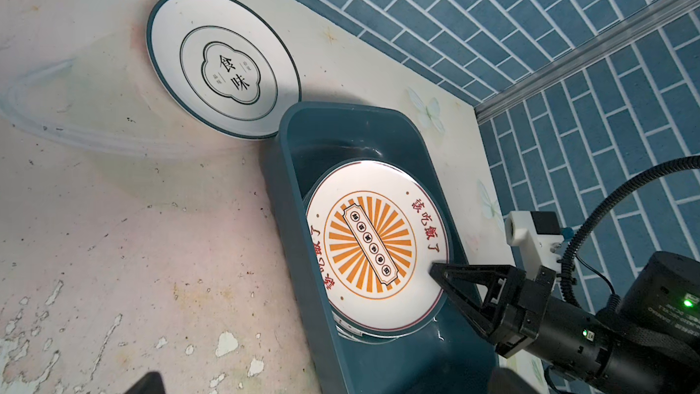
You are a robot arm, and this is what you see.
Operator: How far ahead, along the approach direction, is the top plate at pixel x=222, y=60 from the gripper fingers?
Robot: Still 0.350 meters.
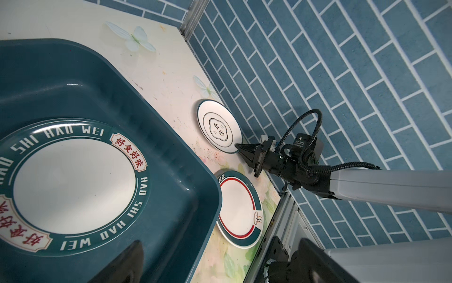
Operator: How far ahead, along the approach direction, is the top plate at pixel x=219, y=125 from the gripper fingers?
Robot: Still 0.438 meters.
